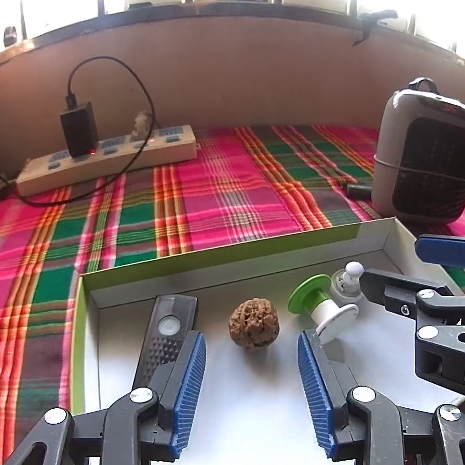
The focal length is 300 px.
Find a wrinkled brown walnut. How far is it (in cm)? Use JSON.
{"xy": [255, 326], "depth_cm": 15.6}
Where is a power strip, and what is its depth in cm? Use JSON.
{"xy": [172, 144], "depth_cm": 33.8}
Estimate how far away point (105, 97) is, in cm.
36.4
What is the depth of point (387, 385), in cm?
15.4
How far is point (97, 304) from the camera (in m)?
0.18
